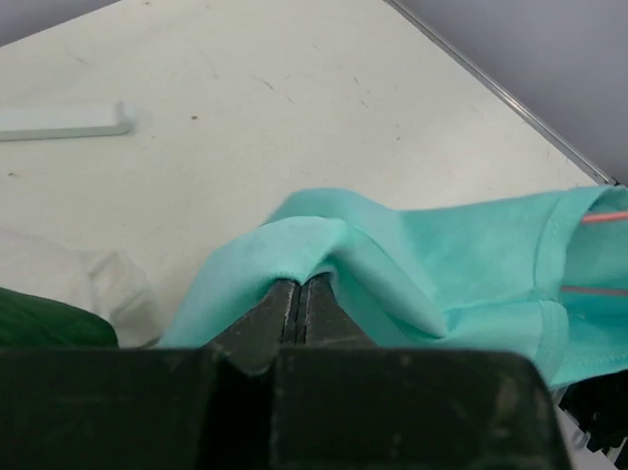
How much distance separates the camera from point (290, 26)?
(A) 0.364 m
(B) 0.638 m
B
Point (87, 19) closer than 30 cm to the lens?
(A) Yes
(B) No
B
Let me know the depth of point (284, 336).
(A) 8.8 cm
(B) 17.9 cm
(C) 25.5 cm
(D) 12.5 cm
A
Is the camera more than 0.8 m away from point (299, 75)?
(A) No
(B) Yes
A
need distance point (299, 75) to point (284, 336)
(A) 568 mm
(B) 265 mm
A
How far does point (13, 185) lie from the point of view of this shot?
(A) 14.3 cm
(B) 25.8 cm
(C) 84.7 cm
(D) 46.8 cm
D
